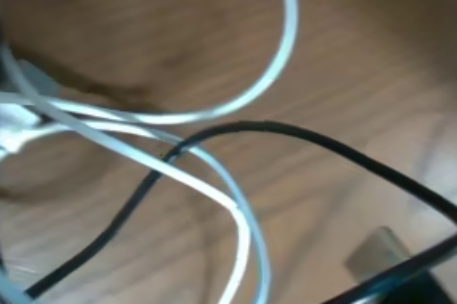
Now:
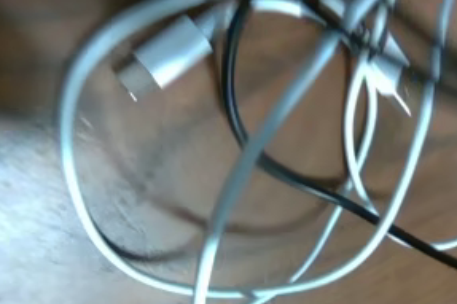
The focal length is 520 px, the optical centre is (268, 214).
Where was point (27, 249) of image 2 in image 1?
out of view
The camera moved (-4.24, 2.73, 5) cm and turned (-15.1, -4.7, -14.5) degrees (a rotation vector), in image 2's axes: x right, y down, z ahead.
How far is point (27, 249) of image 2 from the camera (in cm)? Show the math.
Match in image 1: out of view, so can't triangulate
Depth ≈ 13.9 cm
